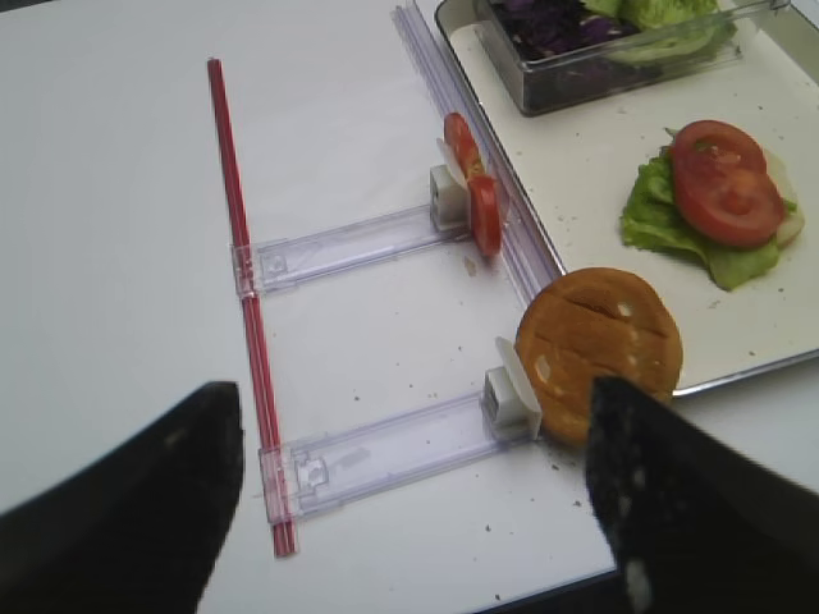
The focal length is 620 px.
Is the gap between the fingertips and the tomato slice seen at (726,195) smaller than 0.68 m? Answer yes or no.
Yes.
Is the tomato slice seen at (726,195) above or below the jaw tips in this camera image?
Above.
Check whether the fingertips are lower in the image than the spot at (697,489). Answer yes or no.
No.
